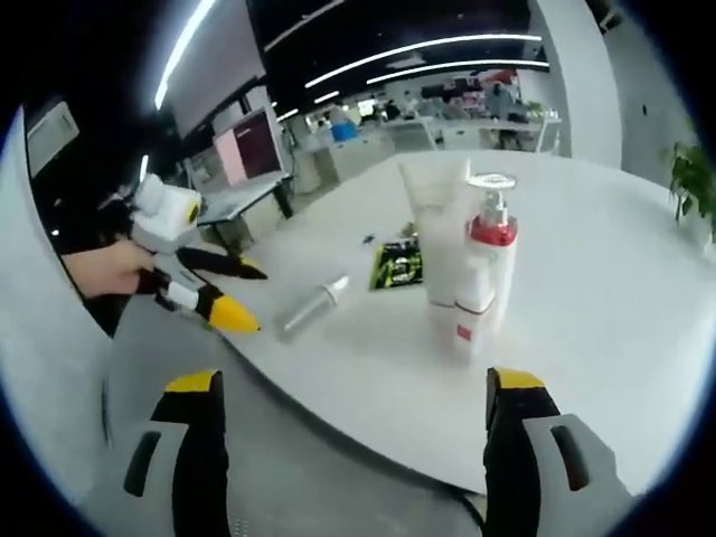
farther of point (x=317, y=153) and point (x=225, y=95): point (x=317, y=153)
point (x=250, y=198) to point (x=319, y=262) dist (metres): 0.314
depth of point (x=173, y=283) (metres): 0.178
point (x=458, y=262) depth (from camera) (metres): 0.200
